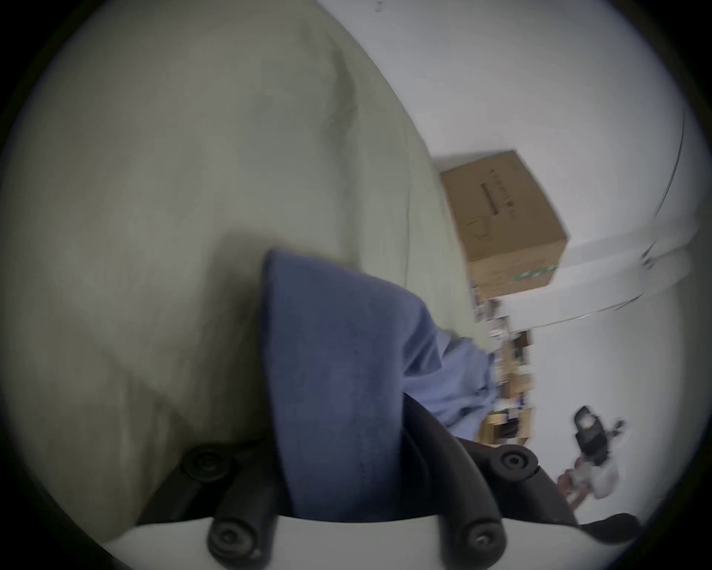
straight-line distance the spot at (513, 173) to the spot at (493, 151) (millimeters) ... 186
straight-line distance the spot at (484, 171) to the spot at (452, 215) (millimeters) ... 350
straight-line distance the spot at (489, 184) to the spot at (522, 300) (millimeters) ... 2496
the spot at (522, 300) distance from viewpoint (millimeters) ... 2466
the spot at (513, 173) z distance from camera (millimeters) ... 775
farther from viewpoint the spot at (542, 295) vs the spot at (489, 184) ... spot at (542, 295)
sensor-to-spot at (452, 215) distance (millimeters) ... 912
the spot at (493, 151) distance from lens (millimeters) ... 838
